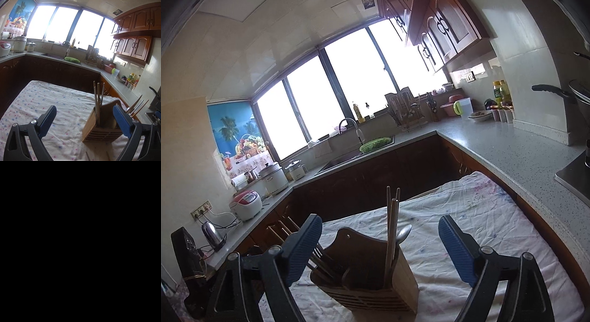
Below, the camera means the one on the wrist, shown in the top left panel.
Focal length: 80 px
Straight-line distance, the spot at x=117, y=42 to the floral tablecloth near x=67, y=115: one hundred seventy-two centimetres.
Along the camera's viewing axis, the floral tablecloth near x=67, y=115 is thirty-three centimetres out.
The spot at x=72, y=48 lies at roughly one hundred fifty-nine centimetres from the camera.
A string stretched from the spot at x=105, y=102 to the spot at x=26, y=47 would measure one hundred seventy-one centimetres.
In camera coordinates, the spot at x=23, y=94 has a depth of thirty-four centimetres.
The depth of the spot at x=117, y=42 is one hundred forty-one centimetres.
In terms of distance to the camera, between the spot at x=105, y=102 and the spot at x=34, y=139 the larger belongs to the spot at x=105, y=102.
